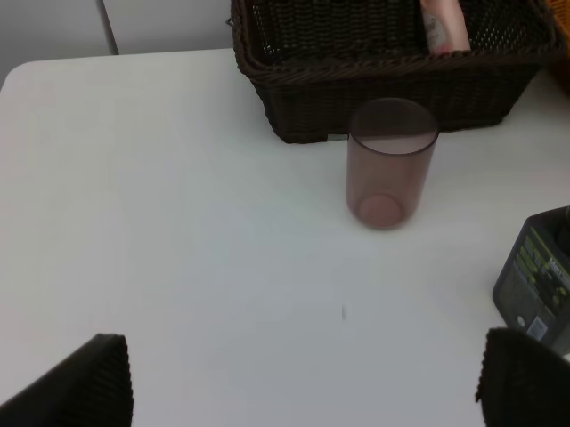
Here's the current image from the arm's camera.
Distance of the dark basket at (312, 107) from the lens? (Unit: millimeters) 510mm
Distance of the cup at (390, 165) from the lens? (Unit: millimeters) 409mm
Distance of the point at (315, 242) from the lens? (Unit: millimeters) 475mm
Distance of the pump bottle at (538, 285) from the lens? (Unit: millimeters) 363mm
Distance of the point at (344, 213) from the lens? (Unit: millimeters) 496mm
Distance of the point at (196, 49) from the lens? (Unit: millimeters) 707mm
